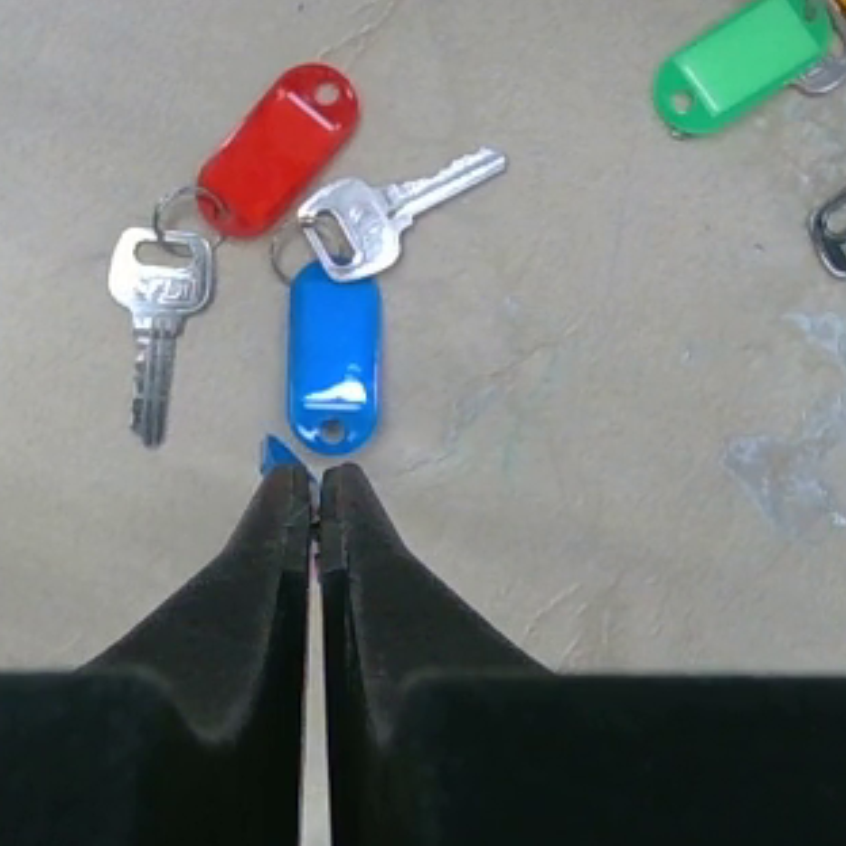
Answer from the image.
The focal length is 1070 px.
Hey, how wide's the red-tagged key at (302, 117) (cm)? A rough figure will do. About 2 cm.
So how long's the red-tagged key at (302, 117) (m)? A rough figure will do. 0.05 m.
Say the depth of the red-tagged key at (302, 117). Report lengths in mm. About 259 mm from the camera.
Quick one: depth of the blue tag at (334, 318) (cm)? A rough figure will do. Around 26 cm.
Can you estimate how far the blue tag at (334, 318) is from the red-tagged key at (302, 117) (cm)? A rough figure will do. My estimate is 5 cm.
